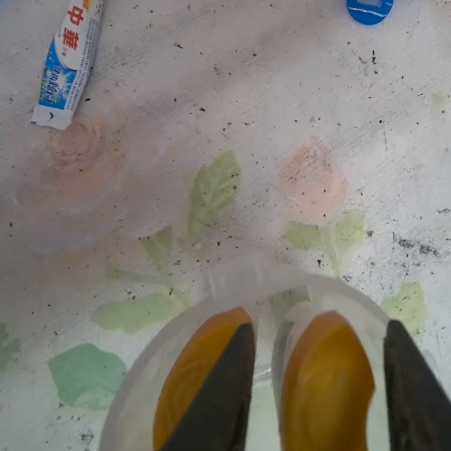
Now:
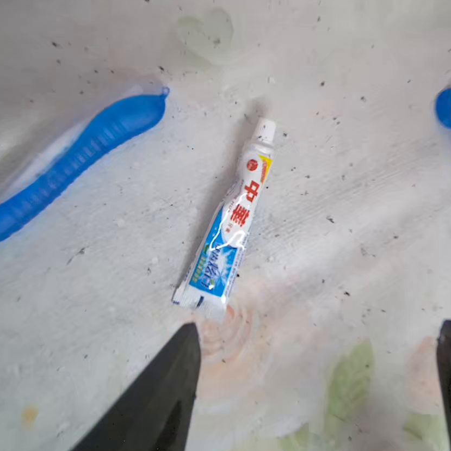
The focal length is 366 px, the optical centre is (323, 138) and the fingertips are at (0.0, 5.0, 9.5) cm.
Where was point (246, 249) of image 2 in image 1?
[91, 75]
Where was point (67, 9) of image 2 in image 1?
out of view
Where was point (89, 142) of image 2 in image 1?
out of view
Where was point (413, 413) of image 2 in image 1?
[294, 223]
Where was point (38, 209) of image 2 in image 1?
out of view
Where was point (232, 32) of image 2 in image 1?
out of view
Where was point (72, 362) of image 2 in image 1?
out of view
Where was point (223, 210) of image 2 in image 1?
[55, 37]
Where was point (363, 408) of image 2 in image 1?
[231, 216]
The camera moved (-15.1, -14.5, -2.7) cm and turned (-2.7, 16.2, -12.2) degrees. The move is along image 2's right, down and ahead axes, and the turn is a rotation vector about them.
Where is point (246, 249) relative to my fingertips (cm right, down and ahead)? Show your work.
Match in image 1: (91, 75)
Lens distortion: small
Corrected for the turn = (91, 75) rotated by (2.7, -16.2, 12.2) degrees = (-67, -37)
Shift in x = -67 - 246 = -313 px
Pixels from centre = -67 - 323 = -390 px
Depth = (focal length × move right - pixels from centre × move ahead) / shift = (366 × (-15.1) - (-390) × (-2.7)) / (-313) = (-5526.6 - 1053) / (-313) = -6579.6 / (-313) = 21.0 cm
Right of the camera ≈ -4.4 cm
Down from the camera ≈ 6.0 cm
Offset = (right, down, depth) - fingertips = (-4.4, 6.0, 21.0) - (0.0, 5.0, 9.5) = (-4.4, 1.0, 11.5) cm
Between the fingers? no
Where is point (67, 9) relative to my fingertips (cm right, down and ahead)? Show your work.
Match in image 1: out of view, so can't triangulate
Depth ≈ 19.1 cm
Right of the camera ≈ -13.3 cm
Down from the camera ≈ -6.3 cm
Offset = (right, down, depth) - fingertips = (-13.3, -6.3, 19.1) - (0.0, 5.0, 9.5) = (-13.3, -11.3, 9.6) cm
Between the fingers? no
